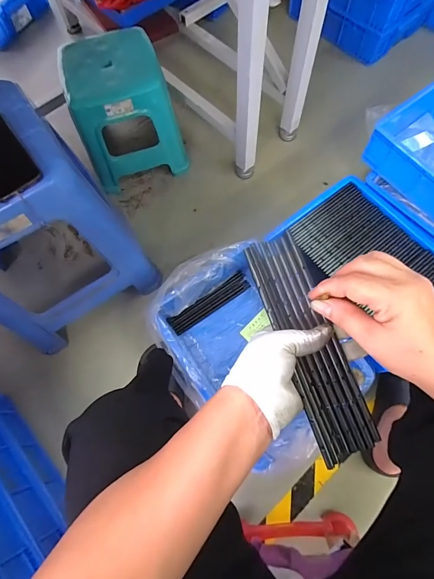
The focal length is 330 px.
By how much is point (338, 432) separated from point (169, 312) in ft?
1.666

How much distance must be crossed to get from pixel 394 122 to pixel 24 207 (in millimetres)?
871

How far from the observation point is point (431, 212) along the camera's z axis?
0.792 meters

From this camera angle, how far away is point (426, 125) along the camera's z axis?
0.890 meters

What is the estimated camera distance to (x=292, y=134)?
39.81 inches

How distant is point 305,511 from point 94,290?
64.5cm

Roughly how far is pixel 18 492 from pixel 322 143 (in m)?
1.170

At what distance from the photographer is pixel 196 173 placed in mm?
1005

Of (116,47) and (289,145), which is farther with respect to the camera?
(289,145)

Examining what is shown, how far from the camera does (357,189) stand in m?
0.845

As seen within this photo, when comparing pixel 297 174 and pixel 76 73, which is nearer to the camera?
pixel 76 73

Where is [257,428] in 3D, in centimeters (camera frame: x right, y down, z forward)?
(3.4, 11.7, 27.8)

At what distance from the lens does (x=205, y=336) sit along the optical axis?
0.823 m

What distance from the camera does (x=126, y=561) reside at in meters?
0.237

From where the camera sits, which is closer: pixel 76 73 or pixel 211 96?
pixel 76 73

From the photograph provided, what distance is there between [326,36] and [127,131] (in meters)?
0.767

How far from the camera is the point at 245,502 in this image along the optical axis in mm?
698

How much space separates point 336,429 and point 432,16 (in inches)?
62.85

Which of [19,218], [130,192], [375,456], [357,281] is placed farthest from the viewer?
[130,192]

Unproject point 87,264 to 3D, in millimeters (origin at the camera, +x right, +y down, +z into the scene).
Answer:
(-371, -71, 948)

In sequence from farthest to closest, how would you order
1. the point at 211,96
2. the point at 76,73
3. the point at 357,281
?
the point at 211,96 → the point at 76,73 → the point at 357,281

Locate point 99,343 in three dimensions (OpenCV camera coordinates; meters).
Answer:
(-0.290, 0.134, 0.820)

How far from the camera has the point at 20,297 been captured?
0.892 m
